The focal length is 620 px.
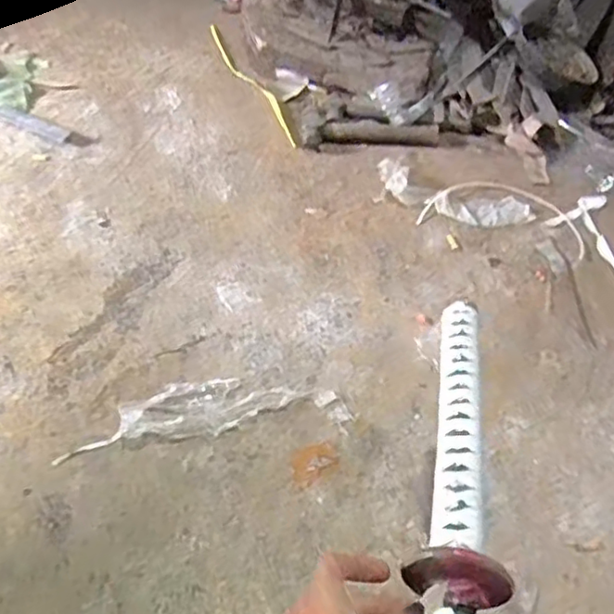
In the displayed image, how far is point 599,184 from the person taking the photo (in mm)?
1210

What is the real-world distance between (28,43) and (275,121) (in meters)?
0.630

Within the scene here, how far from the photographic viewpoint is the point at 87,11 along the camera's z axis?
60.00 inches

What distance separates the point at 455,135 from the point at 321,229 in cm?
39.2

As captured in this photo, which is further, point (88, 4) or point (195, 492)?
point (88, 4)

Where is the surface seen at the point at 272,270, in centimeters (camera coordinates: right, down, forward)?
(-5.7, -6.0, 100.4)

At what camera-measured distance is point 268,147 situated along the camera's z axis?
121.5 cm

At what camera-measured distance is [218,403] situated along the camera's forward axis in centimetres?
82.1

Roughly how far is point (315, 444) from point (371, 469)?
0.257 feet

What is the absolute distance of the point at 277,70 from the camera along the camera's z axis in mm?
1388

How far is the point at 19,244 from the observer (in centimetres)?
101.1

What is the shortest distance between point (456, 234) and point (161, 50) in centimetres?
84.7

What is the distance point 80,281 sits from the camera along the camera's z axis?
97.1cm

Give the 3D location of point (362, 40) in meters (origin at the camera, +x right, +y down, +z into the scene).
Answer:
(0.117, -0.567, 1.310)

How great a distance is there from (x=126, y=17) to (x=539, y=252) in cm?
115.0

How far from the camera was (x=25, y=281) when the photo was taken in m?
0.962

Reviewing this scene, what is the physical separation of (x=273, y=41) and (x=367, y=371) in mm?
790

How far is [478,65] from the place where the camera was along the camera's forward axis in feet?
4.349

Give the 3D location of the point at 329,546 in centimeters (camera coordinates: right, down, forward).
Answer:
(2.7, 28.0, 72.0)

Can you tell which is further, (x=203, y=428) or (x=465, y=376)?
(x=203, y=428)

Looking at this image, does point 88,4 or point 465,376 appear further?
point 88,4

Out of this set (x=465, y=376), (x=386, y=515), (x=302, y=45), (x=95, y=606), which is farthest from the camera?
(x=302, y=45)

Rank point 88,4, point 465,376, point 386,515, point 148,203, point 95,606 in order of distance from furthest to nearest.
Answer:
point 88,4, point 148,203, point 386,515, point 95,606, point 465,376
